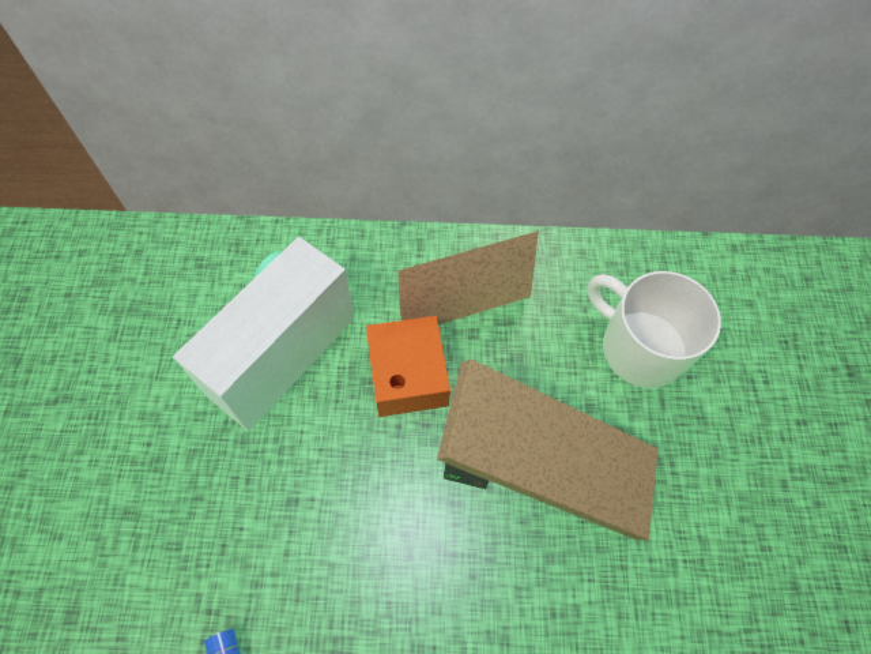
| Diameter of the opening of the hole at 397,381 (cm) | 1.3 |
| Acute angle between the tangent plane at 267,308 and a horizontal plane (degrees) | 0 |
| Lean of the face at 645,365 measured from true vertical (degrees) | 1 |
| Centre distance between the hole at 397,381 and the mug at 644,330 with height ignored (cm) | 22.0 |
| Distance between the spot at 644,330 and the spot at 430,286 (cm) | 19.8 |
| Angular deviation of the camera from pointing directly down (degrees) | 26 |
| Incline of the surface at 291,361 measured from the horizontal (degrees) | 90 |
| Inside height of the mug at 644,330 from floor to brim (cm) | 6.6 |
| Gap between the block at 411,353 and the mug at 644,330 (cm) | 13.4 |
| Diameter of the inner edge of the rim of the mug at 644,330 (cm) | 7.4 |
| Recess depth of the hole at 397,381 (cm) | 2.4 |
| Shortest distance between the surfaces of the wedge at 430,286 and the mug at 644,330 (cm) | 4.7 |
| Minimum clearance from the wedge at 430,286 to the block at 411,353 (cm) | 0.4 |
